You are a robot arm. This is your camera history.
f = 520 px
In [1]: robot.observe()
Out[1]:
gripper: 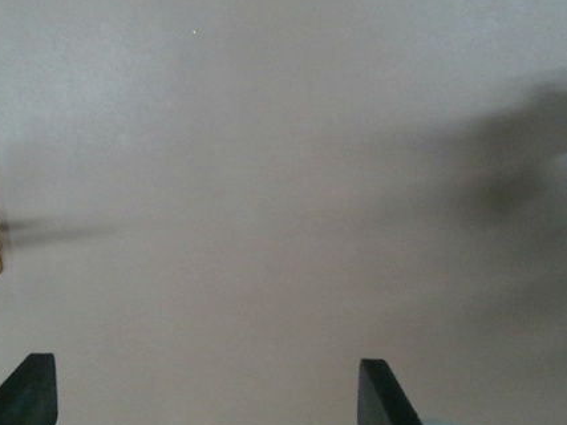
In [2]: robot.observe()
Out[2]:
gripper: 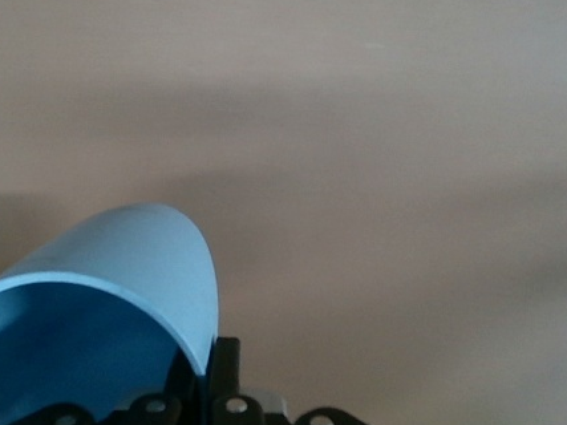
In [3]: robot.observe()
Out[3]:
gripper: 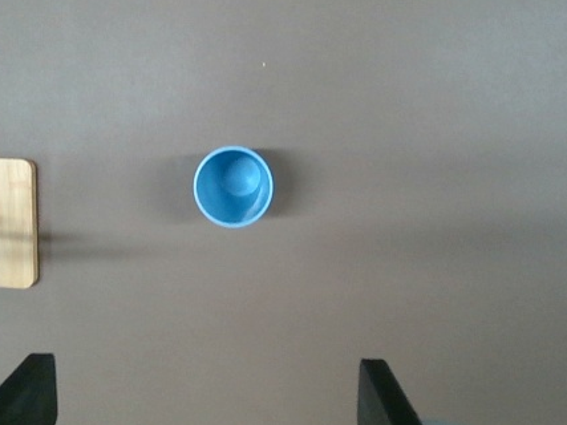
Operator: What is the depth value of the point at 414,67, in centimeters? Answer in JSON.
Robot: {"answer_cm": 59}
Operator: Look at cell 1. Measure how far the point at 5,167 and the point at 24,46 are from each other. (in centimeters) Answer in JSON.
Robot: {"answer_cm": 15}
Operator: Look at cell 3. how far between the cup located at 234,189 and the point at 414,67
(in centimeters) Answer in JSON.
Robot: {"answer_cm": 25}
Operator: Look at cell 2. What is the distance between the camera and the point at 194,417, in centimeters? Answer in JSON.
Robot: {"answer_cm": 14}
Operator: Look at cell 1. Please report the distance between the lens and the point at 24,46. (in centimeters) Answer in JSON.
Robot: {"answer_cm": 57}
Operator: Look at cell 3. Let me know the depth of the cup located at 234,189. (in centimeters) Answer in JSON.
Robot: {"answer_cm": 61}
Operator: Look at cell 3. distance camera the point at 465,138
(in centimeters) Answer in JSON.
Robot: {"answer_cm": 61}
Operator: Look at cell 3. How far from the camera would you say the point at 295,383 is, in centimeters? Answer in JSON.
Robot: {"answer_cm": 65}
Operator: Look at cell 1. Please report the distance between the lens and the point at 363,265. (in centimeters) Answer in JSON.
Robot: {"answer_cm": 66}
